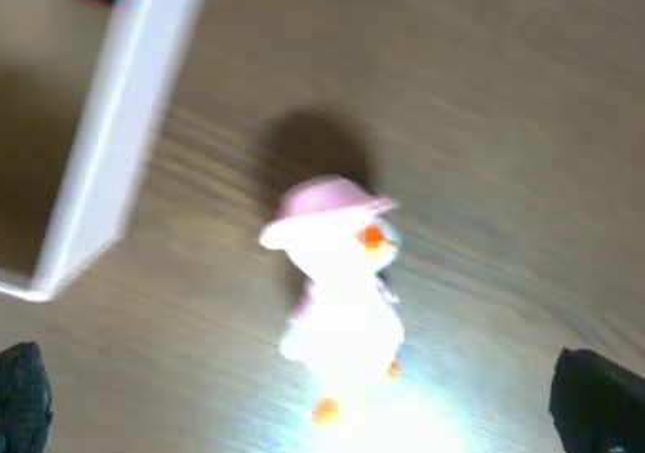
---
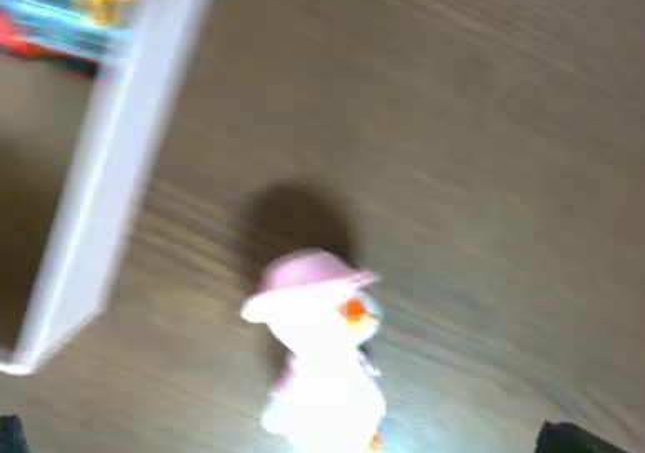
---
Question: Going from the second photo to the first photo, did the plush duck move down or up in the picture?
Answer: up

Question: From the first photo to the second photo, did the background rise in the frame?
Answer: no

